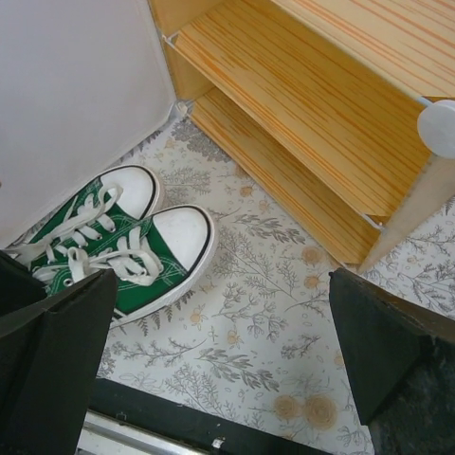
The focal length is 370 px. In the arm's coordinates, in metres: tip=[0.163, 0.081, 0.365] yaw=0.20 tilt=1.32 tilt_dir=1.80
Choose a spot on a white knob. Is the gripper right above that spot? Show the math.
White knob: pixel (450, 127)
Going straight down, the gripper lands at: (256, 366)
Offset right in the picture: about 0.127 m
Offset up in the picture: about 0.097 m
Picture right, in the arm's axes = (cos(yaw), sin(yaw)) = (cos(0.20), sin(0.20)) = (0.980, 0.199)
Picture up, in the arm's axes = (-sin(yaw), cos(yaw)) = (-0.199, 0.980)
Move = offset right * picture right + offset up * picture up = 0.127 * (0.980, 0.199) + 0.097 * (-0.199, 0.980) = (0.105, 0.120) m
New position = tip + move = (0.163, 0.081) + (0.105, 0.120) = (0.268, 0.201) m
Distance to move = sqrt(0.105^2 + 0.120^2) = 0.159 m
Lined up (within 0.02 m)? 0.159 >= 0.02, so no
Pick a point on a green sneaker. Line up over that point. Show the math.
Green sneaker: pixel (157, 256)
Going straight down, the gripper lands at: (256, 366)
Offset right in the picture: about -0.087 m
Offset up in the picture: about 0.088 m
Picture right, in the arm's axes = (cos(yaw), sin(yaw)) = (cos(0.20), sin(0.20)) = (0.980, 0.199)
Picture up, in the arm's axes = (-sin(yaw), cos(yaw)) = (-0.199, 0.980)
Move = offset right * picture right + offset up * picture up = -0.087 * (0.980, 0.199) + 0.088 * (-0.199, 0.980) = (-0.103, 0.069) m
New position = tip + move = (0.163, 0.081) + (-0.103, 0.069) = (0.060, 0.150) m
Distance to move = sqrt((-0.103)^2 + 0.069^2) = 0.124 m
Lined up already (within 0.02 m)? 0.124 >= 0.02, so no
